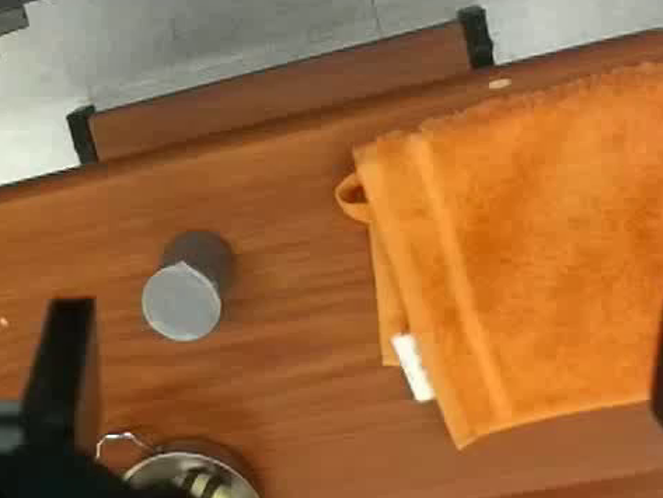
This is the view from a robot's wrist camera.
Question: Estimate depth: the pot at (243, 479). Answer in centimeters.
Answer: About 61.6cm.

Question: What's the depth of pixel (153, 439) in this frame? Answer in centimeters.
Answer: The camera is 63.7cm from pixel (153, 439).

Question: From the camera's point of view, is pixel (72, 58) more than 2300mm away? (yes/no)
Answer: no

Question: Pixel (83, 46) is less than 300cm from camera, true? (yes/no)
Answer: yes

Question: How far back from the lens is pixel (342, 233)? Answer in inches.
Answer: Pixel (342, 233) sits about 23.1in away.

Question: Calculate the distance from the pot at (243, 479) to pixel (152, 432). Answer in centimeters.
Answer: Straight line: 6.6cm.

